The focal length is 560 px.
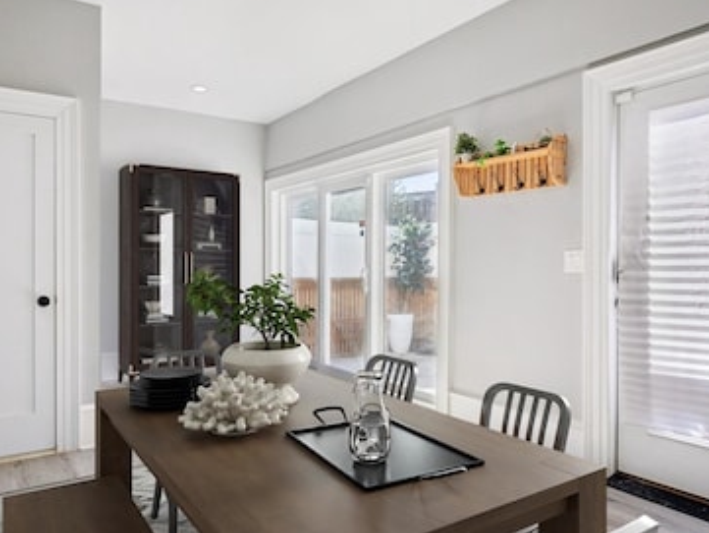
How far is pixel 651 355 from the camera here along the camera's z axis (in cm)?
282

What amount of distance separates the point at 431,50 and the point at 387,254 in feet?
5.29

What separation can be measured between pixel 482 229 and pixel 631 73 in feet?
3.90

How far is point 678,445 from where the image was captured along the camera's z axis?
272 cm

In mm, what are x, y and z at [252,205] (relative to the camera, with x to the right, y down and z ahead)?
(-1132, -667, 6074)

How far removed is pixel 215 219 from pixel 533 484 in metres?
4.65

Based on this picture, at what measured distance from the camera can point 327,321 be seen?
17.9 feet

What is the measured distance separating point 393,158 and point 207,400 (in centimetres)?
315

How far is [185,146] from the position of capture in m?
5.60

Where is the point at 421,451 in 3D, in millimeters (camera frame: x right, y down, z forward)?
(163, 463, 1419)

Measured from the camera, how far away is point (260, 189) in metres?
6.14

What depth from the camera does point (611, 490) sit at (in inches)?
110

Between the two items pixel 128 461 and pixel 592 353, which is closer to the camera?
pixel 128 461

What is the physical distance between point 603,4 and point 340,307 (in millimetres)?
3272

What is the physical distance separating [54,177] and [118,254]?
75.2 inches

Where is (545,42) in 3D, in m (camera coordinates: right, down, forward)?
(1.04, -1.24, 3.14)

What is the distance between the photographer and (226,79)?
15.4 feet

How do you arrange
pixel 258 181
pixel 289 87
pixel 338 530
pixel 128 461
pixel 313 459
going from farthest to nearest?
pixel 258 181, pixel 289 87, pixel 128 461, pixel 313 459, pixel 338 530

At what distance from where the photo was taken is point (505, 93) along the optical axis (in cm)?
341

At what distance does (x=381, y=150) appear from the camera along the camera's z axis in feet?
14.4

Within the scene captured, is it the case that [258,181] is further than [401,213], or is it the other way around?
[258,181]

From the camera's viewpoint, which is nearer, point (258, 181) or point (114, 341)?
point (114, 341)

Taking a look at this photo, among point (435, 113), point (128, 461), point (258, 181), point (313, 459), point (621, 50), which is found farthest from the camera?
point (258, 181)
